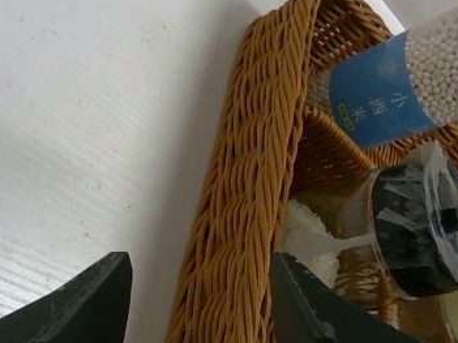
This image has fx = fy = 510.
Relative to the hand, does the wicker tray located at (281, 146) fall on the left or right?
I'm going with right.
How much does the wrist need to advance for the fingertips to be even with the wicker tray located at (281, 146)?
That'd be 90 mm.
